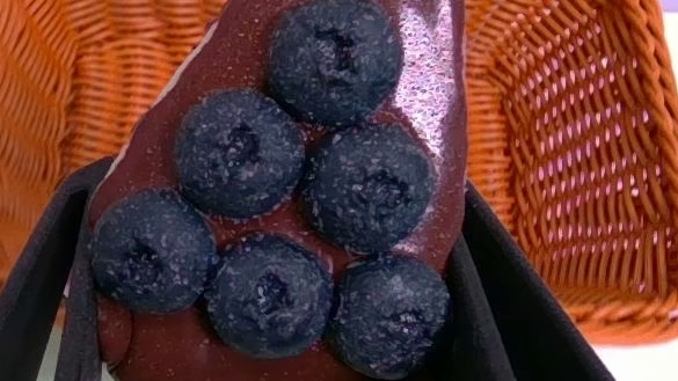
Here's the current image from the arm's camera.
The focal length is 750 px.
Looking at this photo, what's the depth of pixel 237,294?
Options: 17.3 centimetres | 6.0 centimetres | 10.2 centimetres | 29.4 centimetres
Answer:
10.2 centimetres
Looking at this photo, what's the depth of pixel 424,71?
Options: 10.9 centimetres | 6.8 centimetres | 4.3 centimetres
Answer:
10.9 centimetres
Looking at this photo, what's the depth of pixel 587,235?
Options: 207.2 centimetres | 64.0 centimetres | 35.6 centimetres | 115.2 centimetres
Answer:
35.6 centimetres
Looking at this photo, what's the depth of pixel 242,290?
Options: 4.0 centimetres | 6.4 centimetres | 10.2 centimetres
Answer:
10.2 centimetres
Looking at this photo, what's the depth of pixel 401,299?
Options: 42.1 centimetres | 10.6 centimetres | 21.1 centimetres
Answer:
10.6 centimetres
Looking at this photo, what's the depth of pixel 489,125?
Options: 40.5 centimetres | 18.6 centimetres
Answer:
40.5 centimetres
